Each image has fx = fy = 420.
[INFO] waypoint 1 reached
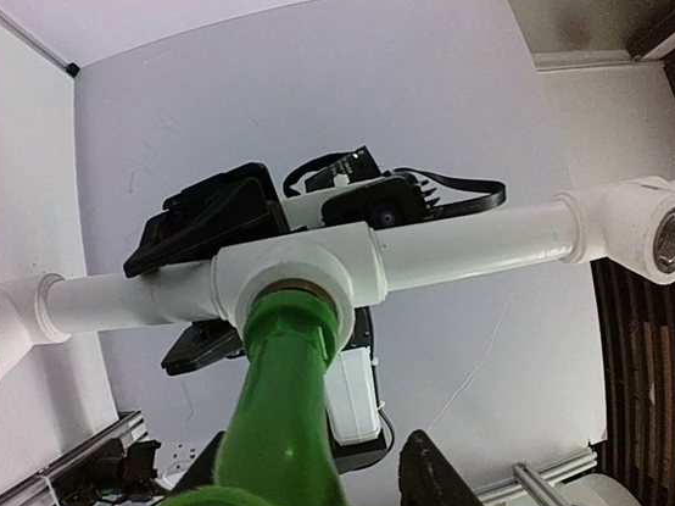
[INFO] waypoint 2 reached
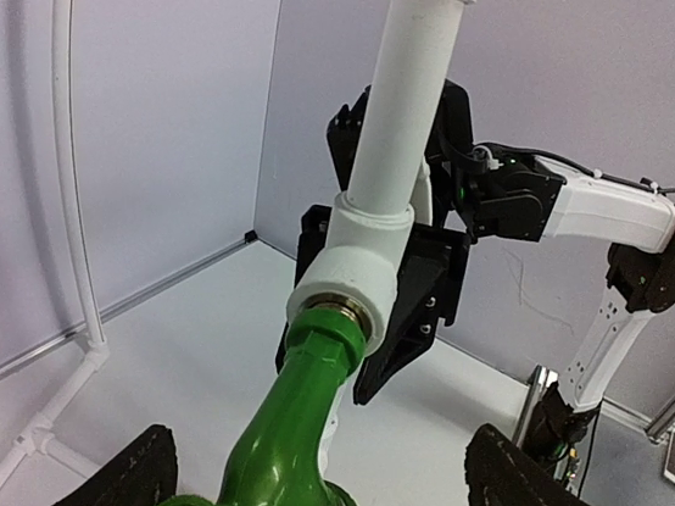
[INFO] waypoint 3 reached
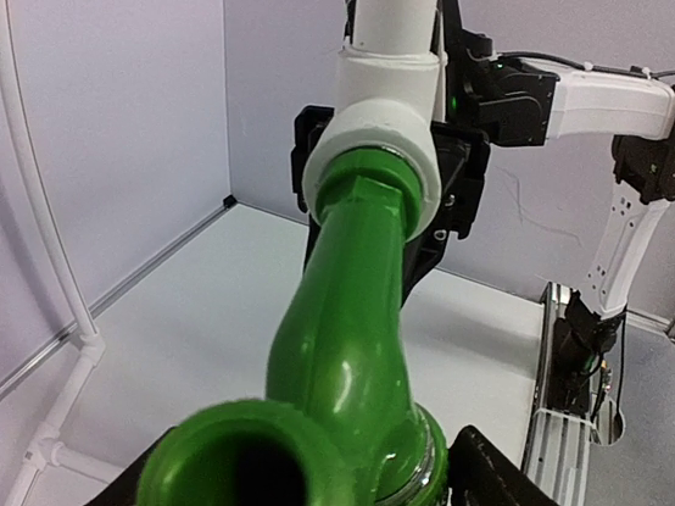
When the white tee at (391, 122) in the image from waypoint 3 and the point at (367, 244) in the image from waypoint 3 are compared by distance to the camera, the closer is the point at (367, 244) in the image from waypoint 3.
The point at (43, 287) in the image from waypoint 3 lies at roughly 56 cm from the camera.
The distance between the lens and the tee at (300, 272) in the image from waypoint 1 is 13 cm.
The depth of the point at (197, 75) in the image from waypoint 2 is 69 cm.
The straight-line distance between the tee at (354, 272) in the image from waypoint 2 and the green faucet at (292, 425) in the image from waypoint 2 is 6 cm.
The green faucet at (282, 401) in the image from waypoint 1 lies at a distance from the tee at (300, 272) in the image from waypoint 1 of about 6 cm.
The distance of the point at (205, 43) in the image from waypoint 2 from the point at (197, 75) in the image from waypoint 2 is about 6 cm.
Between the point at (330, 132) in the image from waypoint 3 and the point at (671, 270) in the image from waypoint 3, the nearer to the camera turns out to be the point at (330, 132) in the image from waypoint 3.
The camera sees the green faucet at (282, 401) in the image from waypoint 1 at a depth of 8 cm.
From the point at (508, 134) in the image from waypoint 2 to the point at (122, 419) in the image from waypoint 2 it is 76 cm.
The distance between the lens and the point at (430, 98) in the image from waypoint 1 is 75 cm.
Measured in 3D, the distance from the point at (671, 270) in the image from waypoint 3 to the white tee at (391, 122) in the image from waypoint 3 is 80 cm.
